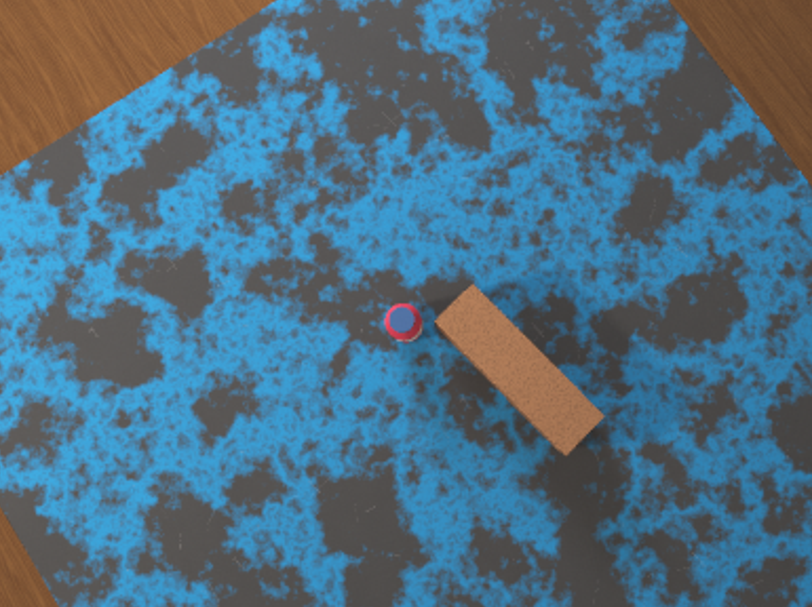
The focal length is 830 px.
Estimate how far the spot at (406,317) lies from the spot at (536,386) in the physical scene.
~7.0 inches
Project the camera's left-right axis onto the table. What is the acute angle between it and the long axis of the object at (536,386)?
~46 degrees
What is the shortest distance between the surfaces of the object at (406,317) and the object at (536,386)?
~0.6 inches
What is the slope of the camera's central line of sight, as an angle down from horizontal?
~85 degrees
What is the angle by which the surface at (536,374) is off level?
~0 degrees
